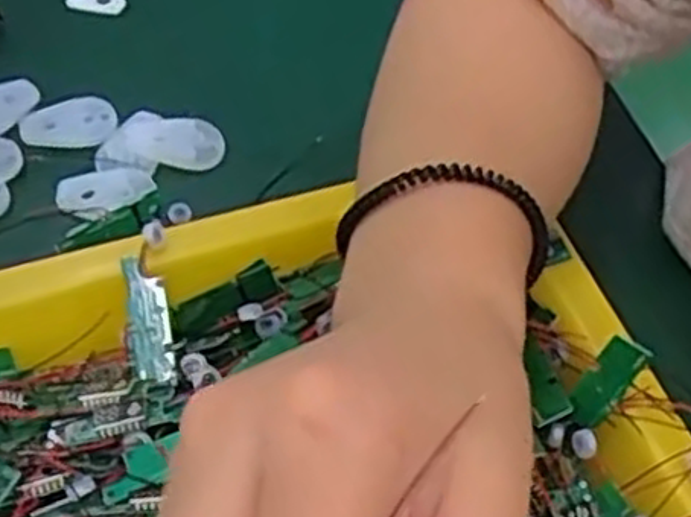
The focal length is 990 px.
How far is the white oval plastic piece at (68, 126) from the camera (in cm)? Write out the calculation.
Endpoints: (18, 128), (118, 120)
Real size ~ 3.8 cm
Apparent size = sqrt((118 - 18)**2 + (128 - 120)**2) = 100 px
Depth = focal length * real size / apparent size = 990 * 3.8 / 100 = 37.6 cm
